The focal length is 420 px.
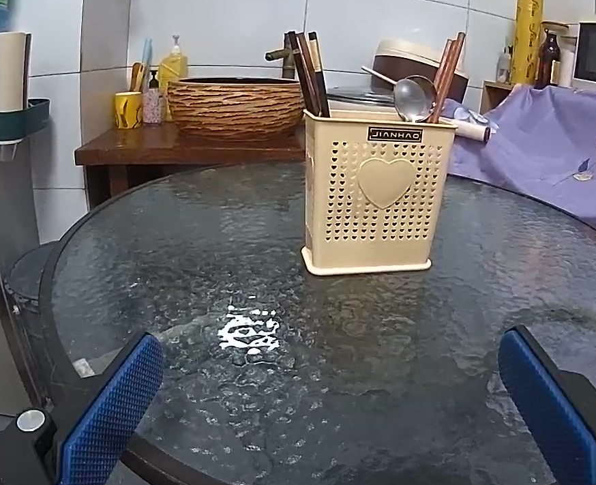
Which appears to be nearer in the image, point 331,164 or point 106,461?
point 106,461

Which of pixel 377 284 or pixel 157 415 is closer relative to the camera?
pixel 157 415

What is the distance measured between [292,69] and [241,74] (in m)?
0.182

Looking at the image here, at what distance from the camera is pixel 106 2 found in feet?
3.117

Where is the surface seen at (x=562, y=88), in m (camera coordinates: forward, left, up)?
(0.995, -0.779, 0.448)

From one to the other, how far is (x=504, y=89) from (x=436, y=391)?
1.347 meters

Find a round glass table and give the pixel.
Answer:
(265, 366)

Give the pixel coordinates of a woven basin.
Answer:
(234,103)

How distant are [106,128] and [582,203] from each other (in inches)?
49.74

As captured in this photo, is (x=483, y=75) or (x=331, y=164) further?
(x=483, y=75)

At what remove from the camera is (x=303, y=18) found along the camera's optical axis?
4.090ft

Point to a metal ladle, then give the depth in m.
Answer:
(412, 97), 0.399 m

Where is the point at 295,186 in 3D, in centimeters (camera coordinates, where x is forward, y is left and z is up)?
(70.3, 0.4, 9.4)

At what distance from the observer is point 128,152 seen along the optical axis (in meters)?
0.918

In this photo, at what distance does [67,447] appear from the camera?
68mm

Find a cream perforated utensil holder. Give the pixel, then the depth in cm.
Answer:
(376, 194), 39.3 cm

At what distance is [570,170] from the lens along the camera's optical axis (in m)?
0.855

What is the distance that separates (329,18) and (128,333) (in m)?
1.268

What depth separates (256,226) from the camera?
53.5cm

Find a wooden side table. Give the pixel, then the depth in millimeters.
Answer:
(170, 147), 942 millimeters

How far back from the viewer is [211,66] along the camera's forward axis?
1280 mm

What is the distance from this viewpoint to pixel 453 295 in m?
0.396
